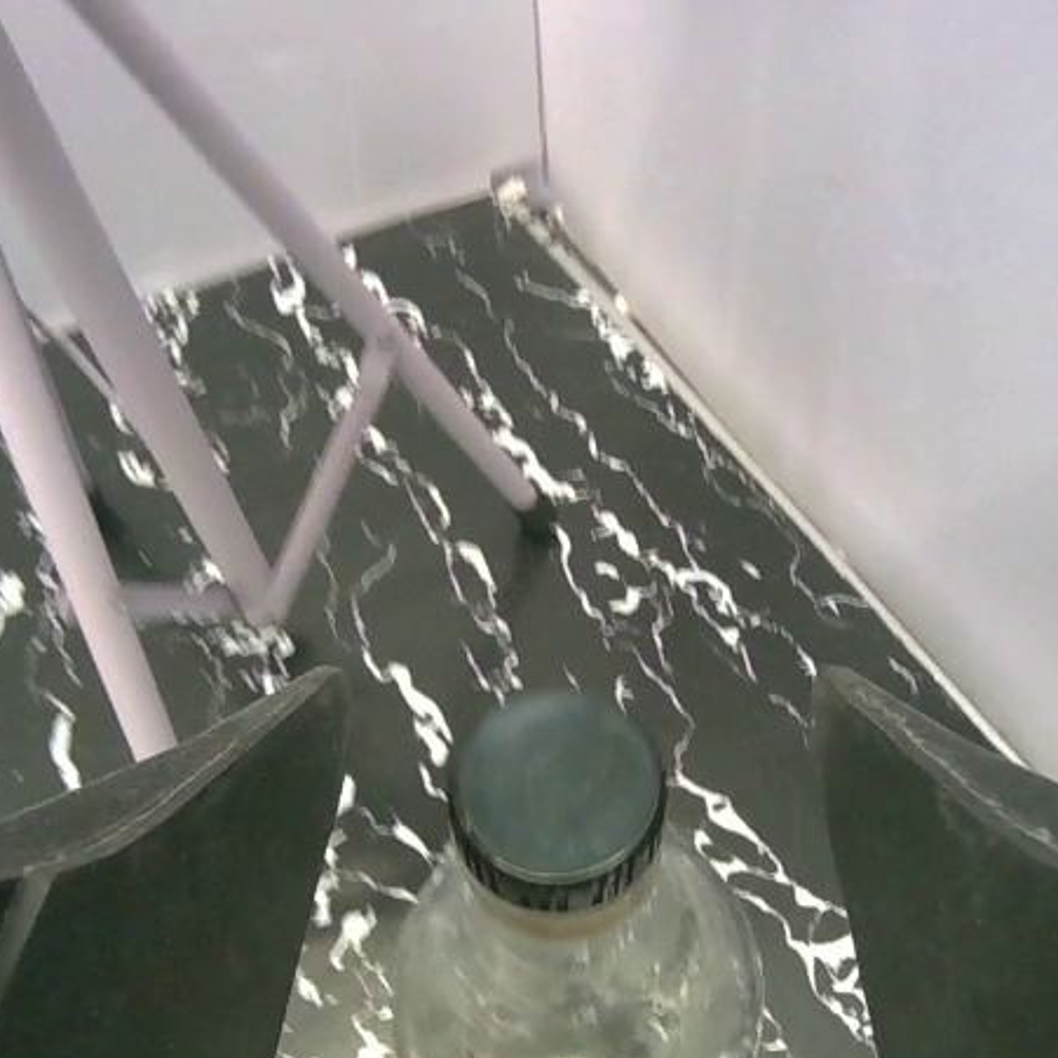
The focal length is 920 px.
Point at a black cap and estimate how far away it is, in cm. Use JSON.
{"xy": [557, 791], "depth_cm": 11.5}
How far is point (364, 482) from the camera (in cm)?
48.1
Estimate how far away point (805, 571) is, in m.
0.446
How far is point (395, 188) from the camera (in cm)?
61.2
